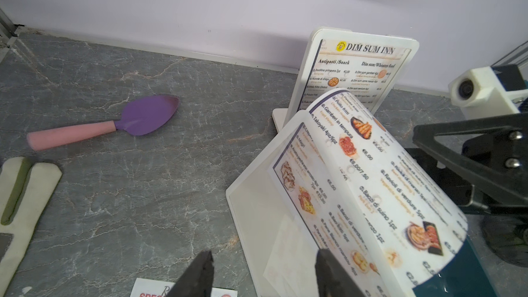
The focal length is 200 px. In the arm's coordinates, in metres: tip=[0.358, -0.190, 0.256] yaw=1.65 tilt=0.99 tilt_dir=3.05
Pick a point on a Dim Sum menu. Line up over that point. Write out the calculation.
Dim Sum menu: pixel (418, 225)
Spot straight below the gripper: (221, 264)
Offset right in the image ~ 0.119 m
Offset up in the image ~ 0.022 m
Image right, in the arm's axes = (cos(yaw), sin(yaw)) = (cos(1.65), sin(1.65)) = (-0.079, 0.997)
Image up, in the arm's axes = (-sin(yaw), cos(yaw)) = (-0.997, -0.079)
Move = offset right * image right + offset up * image up = 0.119 * (-0.079, 0.997) + 0.022 * (-0.997, -0.079) = (-0.031, 0.117) m
Goal = tip + move = (0.358, -0.190) + (-0.031, 0.117) = (0.327, -0.073) m
Length of the move = sqrt((-0.031)**2 + 0.117**2) = 0.121 m
Lined up to begin with (within 0.02 m)? 0.121 >= 0.02, so no
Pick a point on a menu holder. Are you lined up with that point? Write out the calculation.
Menu holder: pixel (335, 189)
Spot straight below the gripper: (221, 264)
Offset right in the image ~ 0.071 m
Offset up in the image ~ 0.049 m
Image right, in the arm's axes = (cos(yaw), sin(yaw)) = (cos(1.65), sin(1.65)) = (-0.079, 0.997)
Image up, in the arm's axes = (-sin(yaw), cos(yaw)) = (-0.997, -0.079)
Move = offset right * image right + offset up * image up = 0.071 * (-0.079, 0.997) + 0.049 * (-0.997, -0.079) = (-0.054, 0.067) m
Goal = tip + move = (0.358, -0.190) + (-0.054, 0.067) = (0.304, -0.123) m
Length of the move = sqrt((-0.054)**2 + 0.067**2) = 0.086 m
Lined up (within 0.02 m)? 0.086 >= 0.02, so no
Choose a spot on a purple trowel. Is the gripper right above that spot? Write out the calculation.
Purple trowel: pixel (147, 113)
Spot straight below the gripper: (221, 264)
Offset right in the image ~ -0.156 m
Offset up in the image ~ 0.230 m
Image right, in the arm's axes = (cos(yaw), sin(yaw)) = (cos(1.65), sin(1.65)) = (-0.079, 0.997)
Image up, in the arm's axes = (-sin(yaw), cos(yaw)) = (-0.997, -0.079)
Move = offset right * image right + offset up * image up = -0.156 * (-0.079, 0.997) + 0.230 * (-0.997, -0.079) = (-0.217, -0.174) m
Goal = tip + move = (0.358, -0.190) + (-0.217, -0.174) = (0.141, -0.364) m
Length of the move = sqrt((-0.217)**2 + (-0.174)**2) = 0.278 m
Lined up (within 0.02 m)? 0.278 >= 0.02, so no
